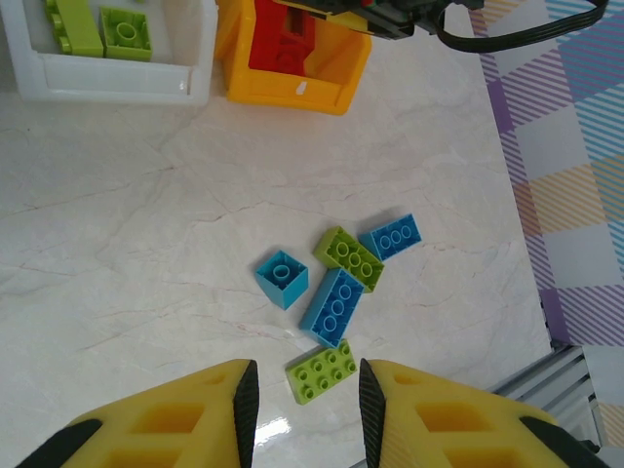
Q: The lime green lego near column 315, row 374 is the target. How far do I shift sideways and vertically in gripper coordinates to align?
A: 0.007 metres to the right / 0.178 metres down
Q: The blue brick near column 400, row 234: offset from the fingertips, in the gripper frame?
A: 0.095 metres to the right / 0.098 metres down / 0.282 metres forward
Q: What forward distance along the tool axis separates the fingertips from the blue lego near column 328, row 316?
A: approximately 0.196 metres
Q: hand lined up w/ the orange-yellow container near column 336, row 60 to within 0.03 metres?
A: no
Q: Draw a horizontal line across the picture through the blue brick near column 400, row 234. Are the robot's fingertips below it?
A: yes
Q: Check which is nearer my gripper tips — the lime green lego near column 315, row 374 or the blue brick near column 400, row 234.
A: the lime green lego
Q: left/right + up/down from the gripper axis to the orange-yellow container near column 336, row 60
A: 0.029 metres to the right / 0.062 metres up
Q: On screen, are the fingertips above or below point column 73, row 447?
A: above
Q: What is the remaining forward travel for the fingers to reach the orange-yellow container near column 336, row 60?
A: approximately 0.330 metres
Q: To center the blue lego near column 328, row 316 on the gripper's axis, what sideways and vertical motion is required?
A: 0.018 metres to the right / 0.134 metres down
